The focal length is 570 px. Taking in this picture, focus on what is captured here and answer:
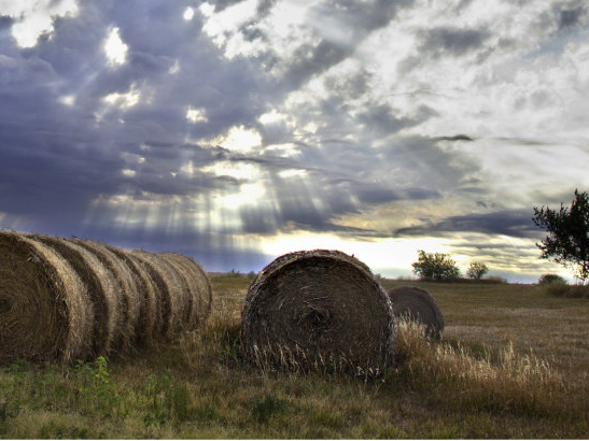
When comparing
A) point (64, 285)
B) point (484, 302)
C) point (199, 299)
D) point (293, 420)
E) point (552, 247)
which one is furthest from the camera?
point (552, 247)

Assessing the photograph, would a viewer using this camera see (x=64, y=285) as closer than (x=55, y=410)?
No

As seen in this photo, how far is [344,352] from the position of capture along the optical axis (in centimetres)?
872

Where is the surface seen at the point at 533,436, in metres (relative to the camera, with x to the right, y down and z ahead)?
(2.44, 2.21, 5.99)

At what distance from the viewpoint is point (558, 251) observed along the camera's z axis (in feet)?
116

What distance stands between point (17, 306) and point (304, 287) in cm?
426

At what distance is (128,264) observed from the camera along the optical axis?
10.6 meters

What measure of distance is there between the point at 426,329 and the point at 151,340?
6.51 metres

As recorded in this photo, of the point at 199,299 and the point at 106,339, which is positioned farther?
the point at 199,299

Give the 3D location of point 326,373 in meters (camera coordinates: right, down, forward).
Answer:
(0.47, 2.28, 8.54)

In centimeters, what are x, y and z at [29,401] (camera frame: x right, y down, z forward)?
(-292, 200, 615)

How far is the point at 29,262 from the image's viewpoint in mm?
8048

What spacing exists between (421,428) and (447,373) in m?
2.29

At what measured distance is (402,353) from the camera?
916 cm

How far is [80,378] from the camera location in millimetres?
6923

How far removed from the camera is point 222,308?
14068mm

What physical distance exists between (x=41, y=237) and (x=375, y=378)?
5.67m

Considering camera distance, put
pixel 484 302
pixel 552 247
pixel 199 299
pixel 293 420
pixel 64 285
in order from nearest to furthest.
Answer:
pixel 293 420 < pixel 64 285 < pixel 199 299 < pixel 484 302 < pixel 552 247

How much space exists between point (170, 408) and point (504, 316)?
671 inches

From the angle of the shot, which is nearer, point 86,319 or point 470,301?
point 86,319

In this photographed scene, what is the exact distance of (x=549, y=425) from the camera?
252 inches

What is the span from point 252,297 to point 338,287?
1.36 meters

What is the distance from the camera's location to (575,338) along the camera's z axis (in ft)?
48.6
